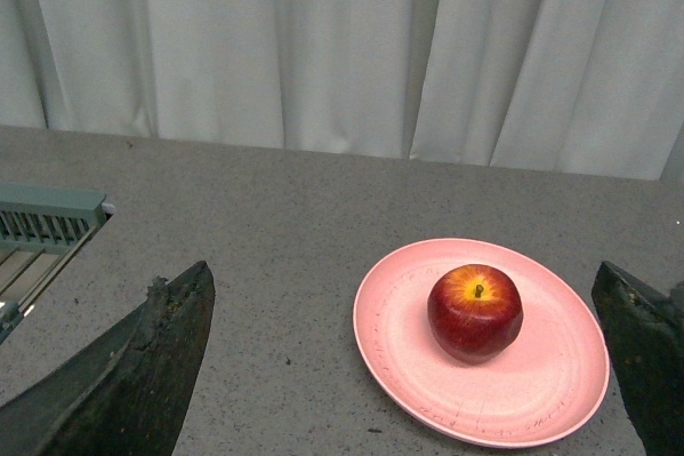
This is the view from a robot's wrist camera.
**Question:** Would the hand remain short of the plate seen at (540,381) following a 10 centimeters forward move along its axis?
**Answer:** yes

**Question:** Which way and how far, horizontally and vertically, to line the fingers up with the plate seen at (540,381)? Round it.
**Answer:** 15 centimeters to the right, 27 centimeters down

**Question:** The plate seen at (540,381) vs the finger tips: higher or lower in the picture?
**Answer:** lower

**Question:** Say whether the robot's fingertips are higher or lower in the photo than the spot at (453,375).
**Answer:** higher

